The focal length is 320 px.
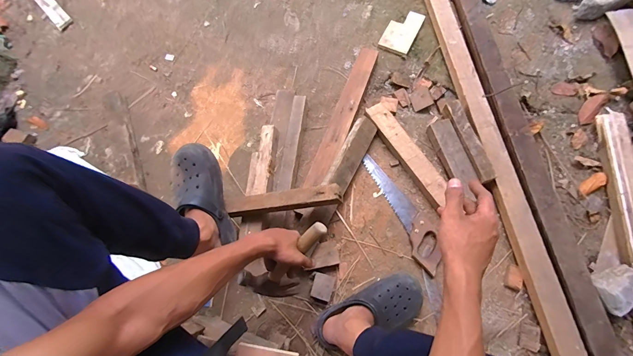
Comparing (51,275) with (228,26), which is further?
(228,26)

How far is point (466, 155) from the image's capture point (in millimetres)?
872

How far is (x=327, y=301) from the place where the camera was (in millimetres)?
796

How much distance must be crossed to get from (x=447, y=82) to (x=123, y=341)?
1053 mm

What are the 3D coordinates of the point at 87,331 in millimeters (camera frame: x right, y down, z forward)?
(-229, 154, 316)

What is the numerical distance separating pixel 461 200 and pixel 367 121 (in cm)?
55.4

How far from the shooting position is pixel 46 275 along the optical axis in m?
0.355

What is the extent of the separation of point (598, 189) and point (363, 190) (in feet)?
2.105

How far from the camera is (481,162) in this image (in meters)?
0.846

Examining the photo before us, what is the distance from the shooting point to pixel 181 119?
1.023 m

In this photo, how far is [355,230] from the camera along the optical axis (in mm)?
875

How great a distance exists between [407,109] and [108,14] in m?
1.130

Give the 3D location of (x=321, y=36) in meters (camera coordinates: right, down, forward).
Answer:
(0.018, -0.484, 1.080)

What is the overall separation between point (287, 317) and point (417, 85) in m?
0.800

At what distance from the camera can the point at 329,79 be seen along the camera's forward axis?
3.394ft

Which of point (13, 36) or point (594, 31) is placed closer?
point (594, 31)

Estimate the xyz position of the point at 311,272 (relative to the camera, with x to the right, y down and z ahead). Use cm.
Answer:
(-1.4, 24.8, 82.9)

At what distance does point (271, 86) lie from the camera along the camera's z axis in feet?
3.413

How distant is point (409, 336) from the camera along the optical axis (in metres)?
0.533

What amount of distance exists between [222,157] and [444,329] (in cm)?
78.8

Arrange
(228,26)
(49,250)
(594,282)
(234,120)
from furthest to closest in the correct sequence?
(228,26), (234,120), (594,282), (49,250)

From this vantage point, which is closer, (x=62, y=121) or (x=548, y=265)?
(x=548, y=265)

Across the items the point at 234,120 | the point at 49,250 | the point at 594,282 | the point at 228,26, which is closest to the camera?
the point at 49,250
